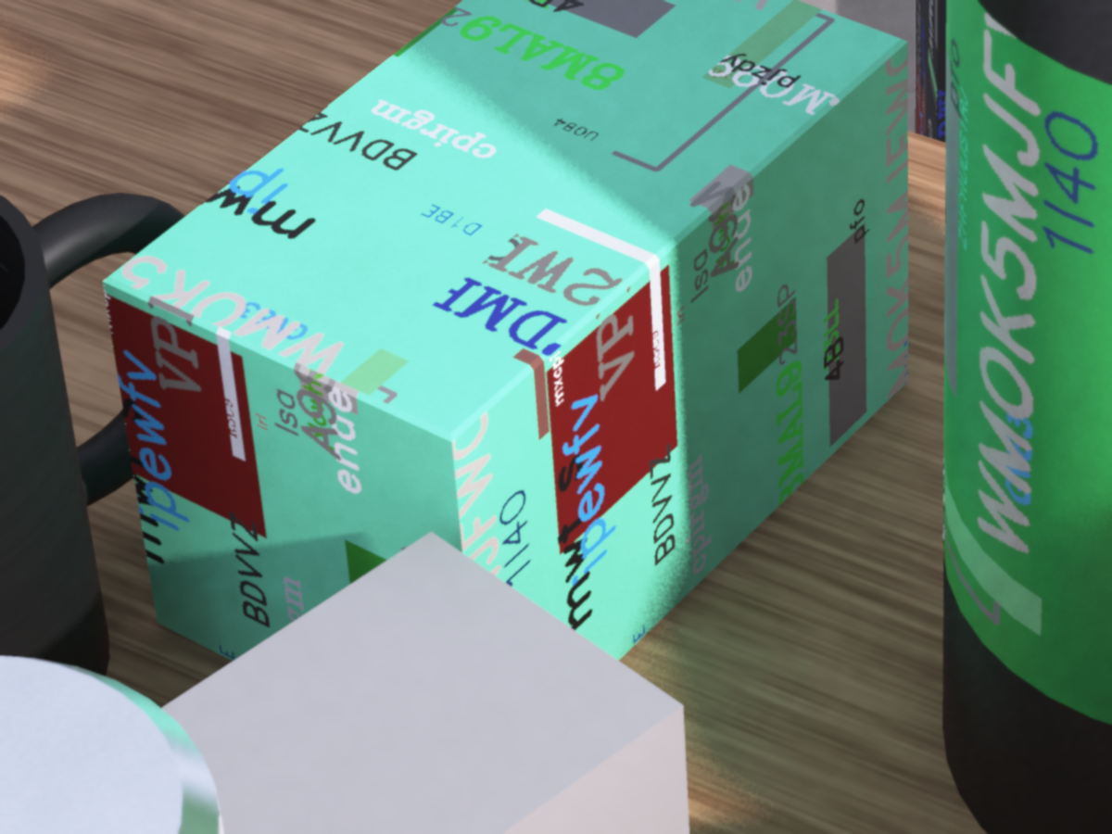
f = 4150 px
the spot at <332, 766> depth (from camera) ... 592 mm.
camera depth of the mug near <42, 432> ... 648 mm.
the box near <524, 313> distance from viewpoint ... 641 mm.
